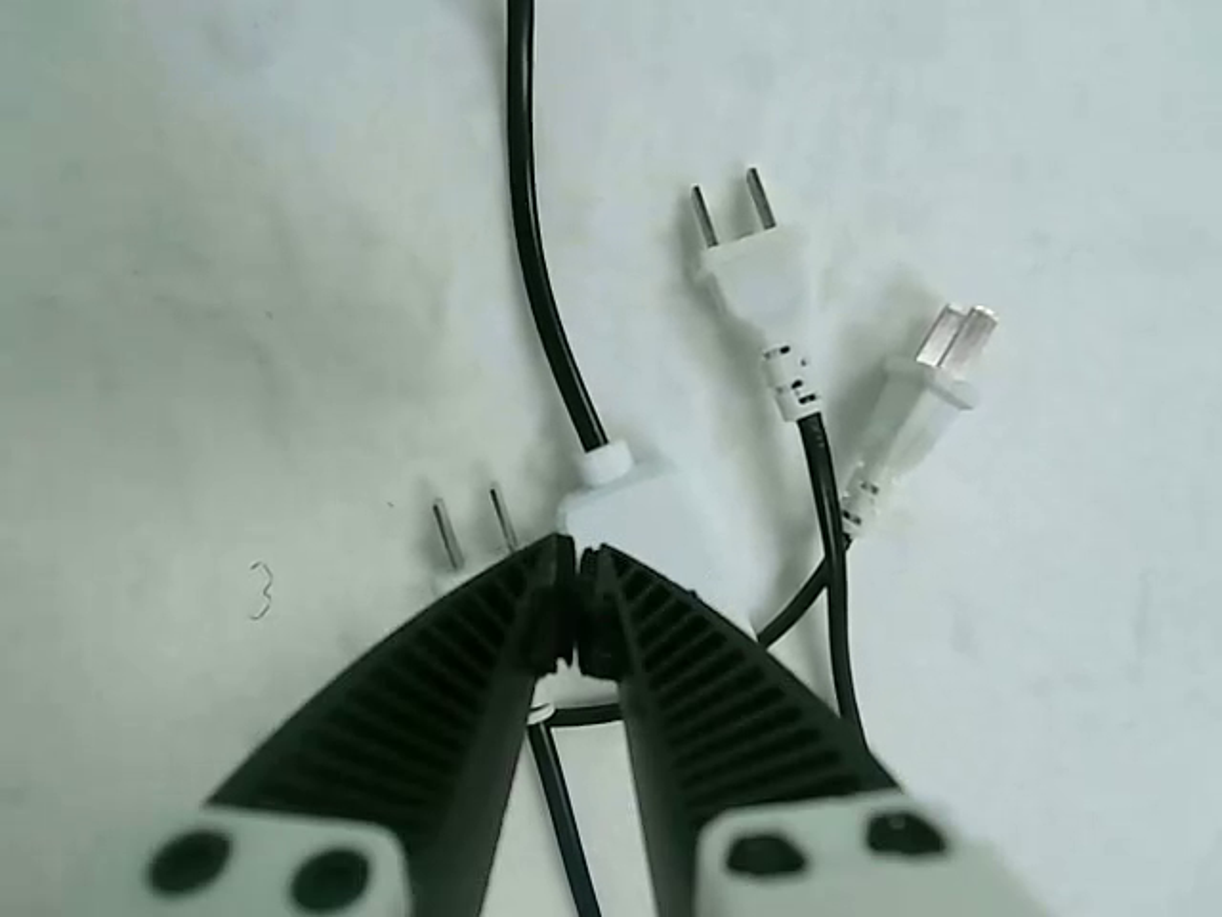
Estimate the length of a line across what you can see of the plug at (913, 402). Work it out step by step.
Real size ≈ 4.6 cm
Edge pixels: (850, 473), (994, 314)
Apparent size = √((994 - 850)² + (473 - 314)²) = 215 px
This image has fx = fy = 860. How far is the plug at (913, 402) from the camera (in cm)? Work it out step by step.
Depth = focal length · real size / apparent size = 860 · 4.6 / 215 = 18.4 cm
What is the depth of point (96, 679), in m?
0.191
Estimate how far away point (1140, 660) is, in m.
0.209
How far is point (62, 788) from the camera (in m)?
0.193
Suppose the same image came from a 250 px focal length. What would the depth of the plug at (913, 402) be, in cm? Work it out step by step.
Depth = focal length · real size / apparent size = 250 · 4.6 / 215 = 5.3 cm
